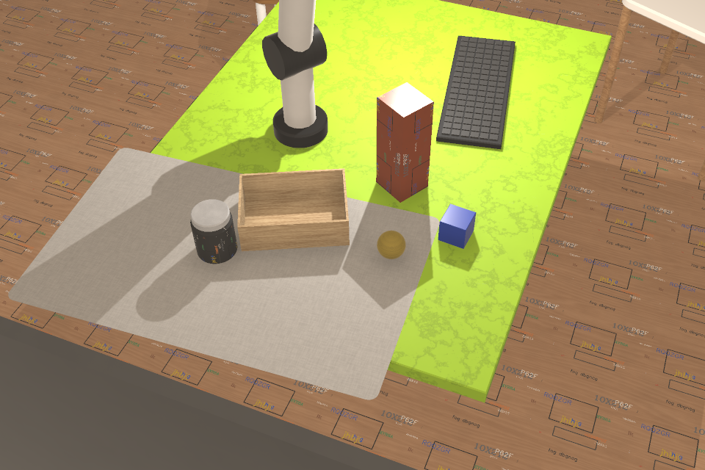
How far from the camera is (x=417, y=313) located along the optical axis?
1.384 metres

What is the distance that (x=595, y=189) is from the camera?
251.8 cm

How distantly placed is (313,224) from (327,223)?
0.079ft

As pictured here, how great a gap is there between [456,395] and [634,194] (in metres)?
0.909

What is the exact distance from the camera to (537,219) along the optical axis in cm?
152.4

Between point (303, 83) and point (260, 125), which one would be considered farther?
point (260, 125)

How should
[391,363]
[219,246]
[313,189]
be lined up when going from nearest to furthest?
[391,363]
[219,246]
[313,189]

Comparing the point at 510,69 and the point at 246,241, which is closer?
the point at 246,241

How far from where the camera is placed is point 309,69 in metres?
1.566

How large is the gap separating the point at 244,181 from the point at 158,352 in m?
0.789

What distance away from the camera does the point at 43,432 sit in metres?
1.058

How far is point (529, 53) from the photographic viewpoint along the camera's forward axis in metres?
1.868

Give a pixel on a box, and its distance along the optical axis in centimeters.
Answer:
(403, 141), 144.7 centimeters

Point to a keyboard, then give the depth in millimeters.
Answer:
(477, 92), 1755 millimeters

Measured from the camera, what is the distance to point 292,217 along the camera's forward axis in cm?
153.3

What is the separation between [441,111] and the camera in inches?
68.35

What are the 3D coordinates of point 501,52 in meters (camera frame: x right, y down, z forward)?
(0.331, -0.406, 1.850)

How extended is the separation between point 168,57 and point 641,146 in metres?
1.663

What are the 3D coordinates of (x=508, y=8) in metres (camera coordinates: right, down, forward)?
(0.597, -0.867, 3.186)
